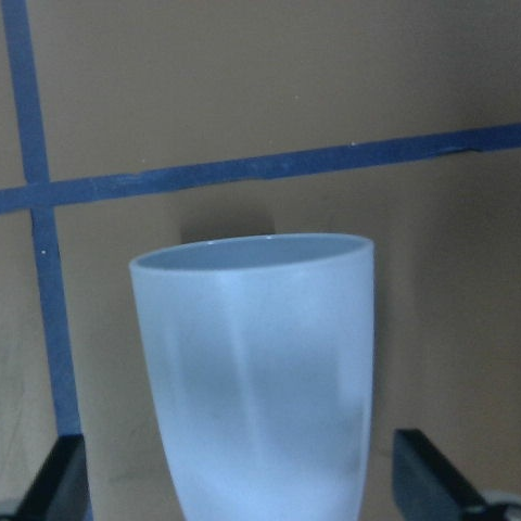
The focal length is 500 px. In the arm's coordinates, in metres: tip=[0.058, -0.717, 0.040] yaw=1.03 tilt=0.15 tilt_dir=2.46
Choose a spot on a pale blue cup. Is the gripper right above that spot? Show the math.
Pale blue cup: pixel (255, 325)
Going straight down, the gripper lands at: (235, 442)
Offset right in the image ≈ 0.005 m
Offset up in the image ≈ 0.039 m
Image right, in the arm's axes = (cos(yaw), sin(yaw)) = (cos(1.03), sin(1.03)) = (0.515, 0.857)
Image up, in the arm's axes = (-sin(yaw), cos(yaw)) = (-0.857, 0.515)
Move = offset right × image right + offset up × image up = 0.005 × (0.515, 0.857) + 0.039 × (-0.857, 0.515) = (-0.031, 0.024) m
New position = tip + move = (0.058, -0.717) + (-0.031, 0.024) = (0.027, -0.693) m
Distance to move = √((-0.031)² + 0.024²) = 0.039 m
Lined up (within 0.02 m)? 0.039 ≥ 0.02, so no
